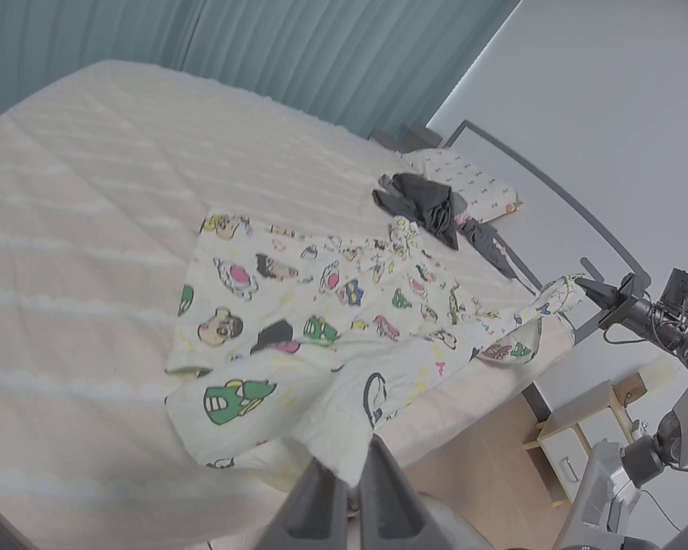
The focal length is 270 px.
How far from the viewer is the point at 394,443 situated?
0.26m

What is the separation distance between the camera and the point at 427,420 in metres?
0.30

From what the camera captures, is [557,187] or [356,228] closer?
[356,228]

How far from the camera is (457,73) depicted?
1595 millimetres

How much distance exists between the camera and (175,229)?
0.30 meters

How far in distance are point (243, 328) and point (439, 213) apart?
68.5 cm

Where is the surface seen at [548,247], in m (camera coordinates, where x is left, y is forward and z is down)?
(-1.033, 1.140, -0.158)

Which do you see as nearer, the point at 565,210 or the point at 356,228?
the point at 356,228

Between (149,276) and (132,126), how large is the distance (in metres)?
0.43

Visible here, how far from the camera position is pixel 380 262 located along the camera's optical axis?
1.545 ft

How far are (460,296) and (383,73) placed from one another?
5.381ft

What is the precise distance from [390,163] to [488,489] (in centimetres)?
145.1

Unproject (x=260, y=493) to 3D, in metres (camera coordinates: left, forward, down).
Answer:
(0.069, 0.167, 0.174)

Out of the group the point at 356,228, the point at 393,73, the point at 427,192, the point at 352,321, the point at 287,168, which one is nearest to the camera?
the point at 352,321

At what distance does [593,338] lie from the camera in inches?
37.40

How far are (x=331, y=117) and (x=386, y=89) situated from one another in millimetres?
429

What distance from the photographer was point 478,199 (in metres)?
1.26

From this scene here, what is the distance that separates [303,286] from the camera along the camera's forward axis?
0.33m

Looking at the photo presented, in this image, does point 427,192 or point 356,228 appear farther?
point 427,192

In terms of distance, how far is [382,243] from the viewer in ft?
1.81

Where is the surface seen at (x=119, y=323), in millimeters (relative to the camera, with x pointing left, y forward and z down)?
(201, 192, 39)

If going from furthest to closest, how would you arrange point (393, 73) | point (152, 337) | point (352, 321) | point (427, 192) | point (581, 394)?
point (393, 73), point (581, 394), point (427, 192), point (352, 321), point (152, 337)

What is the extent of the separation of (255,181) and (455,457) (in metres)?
1.01
